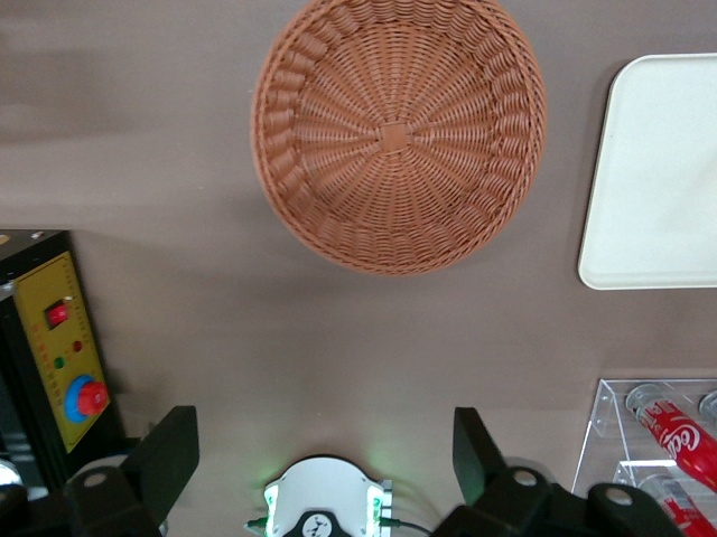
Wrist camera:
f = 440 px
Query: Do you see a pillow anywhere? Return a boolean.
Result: false
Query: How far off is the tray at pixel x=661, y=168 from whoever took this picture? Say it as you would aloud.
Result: forty-nine centimetres
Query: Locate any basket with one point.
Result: x=397, y=135
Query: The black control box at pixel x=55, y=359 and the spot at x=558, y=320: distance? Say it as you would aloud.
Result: sixty-two centimetres
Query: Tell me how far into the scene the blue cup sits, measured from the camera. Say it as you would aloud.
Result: not in this picture
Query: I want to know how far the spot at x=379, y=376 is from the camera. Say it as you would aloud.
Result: sixty-one centimetres
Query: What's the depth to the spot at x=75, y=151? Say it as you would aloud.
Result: forty-nine centimetres
